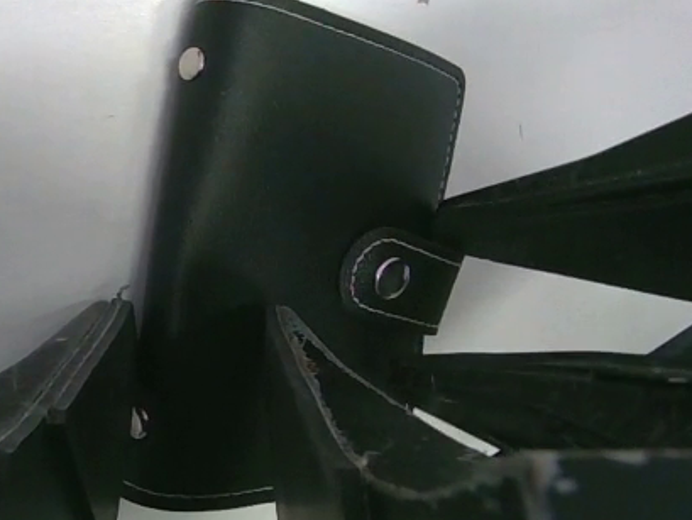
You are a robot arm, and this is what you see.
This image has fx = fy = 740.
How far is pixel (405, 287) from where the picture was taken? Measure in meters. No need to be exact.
Pixel (405, 287) sits about 0.18 meters away.

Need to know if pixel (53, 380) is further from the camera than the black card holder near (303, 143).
Nope

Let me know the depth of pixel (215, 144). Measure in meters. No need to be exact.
Depth: 0.15 meters.

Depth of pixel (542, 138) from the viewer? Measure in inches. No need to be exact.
10 inches, roughly.

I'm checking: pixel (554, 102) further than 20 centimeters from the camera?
Yep

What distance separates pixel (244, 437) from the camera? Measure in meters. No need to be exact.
Approximately 0.16 meters.

